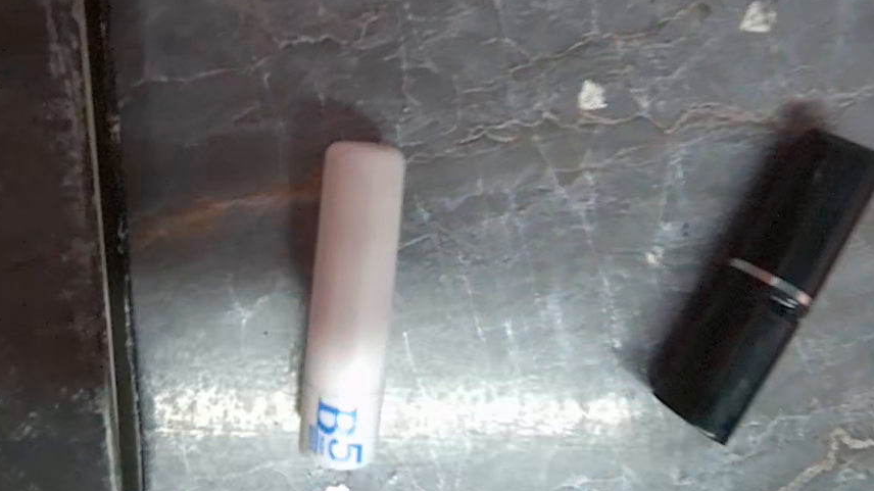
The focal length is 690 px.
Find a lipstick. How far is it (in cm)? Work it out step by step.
Position in the image: (802, 211)
Endpoints: (684, 418), (843, 139)
Size in the image = sqrt((843 - 684)^2 + (418 - 139)^2) = 321 px
Actual size: about 7.4 cm
Distance from the camera = focal length * actual size / size in the image = 690 * 7.4 / 321 = 15.9 cm
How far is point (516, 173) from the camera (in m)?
0.173
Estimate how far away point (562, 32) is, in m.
0.170
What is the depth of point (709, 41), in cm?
17.6
